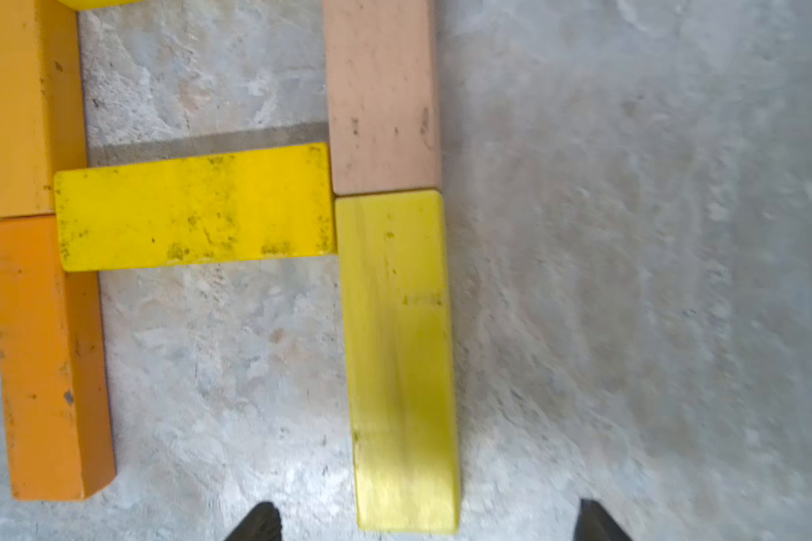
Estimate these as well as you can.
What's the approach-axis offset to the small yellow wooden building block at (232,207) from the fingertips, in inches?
around 2.5 in

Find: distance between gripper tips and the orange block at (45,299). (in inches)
around 5.5 in

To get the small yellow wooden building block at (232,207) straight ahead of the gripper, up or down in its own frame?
up

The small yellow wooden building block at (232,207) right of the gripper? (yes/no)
no

